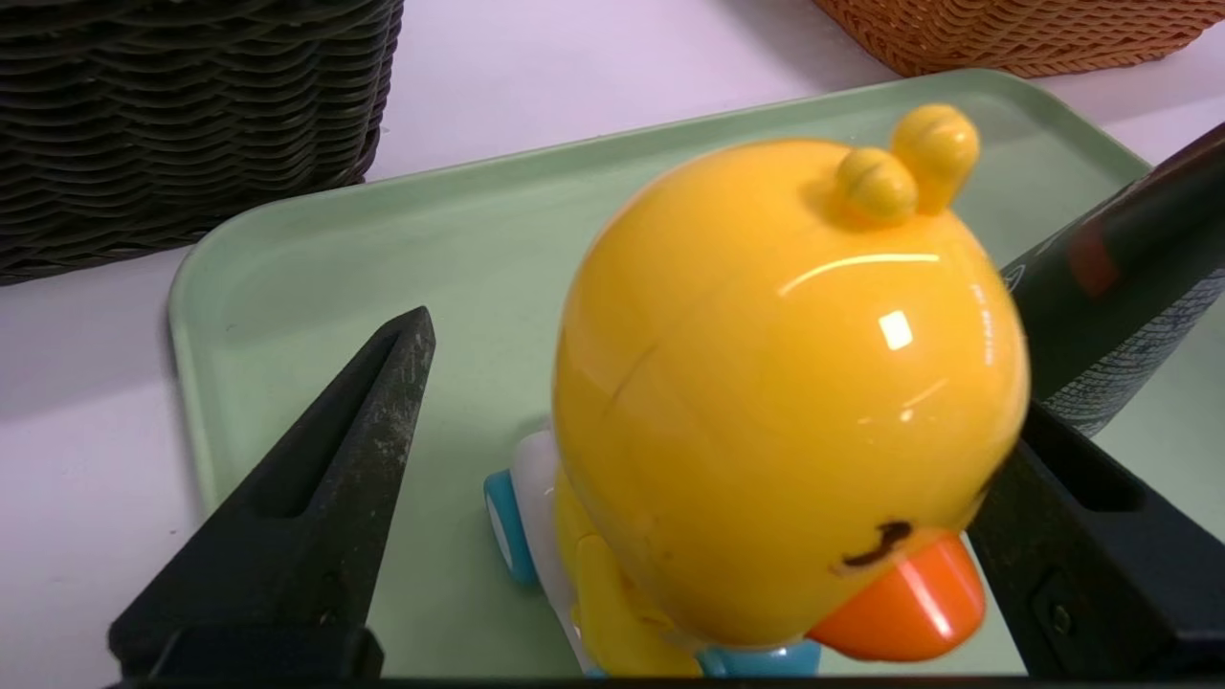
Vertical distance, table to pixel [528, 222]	0.00 m
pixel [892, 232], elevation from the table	0.12 m
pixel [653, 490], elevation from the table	0.10 m
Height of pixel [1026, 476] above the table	0.09 m
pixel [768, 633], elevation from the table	0.09 m
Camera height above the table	0.15 m
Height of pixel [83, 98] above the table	0.07 m
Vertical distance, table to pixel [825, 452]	0.11 m
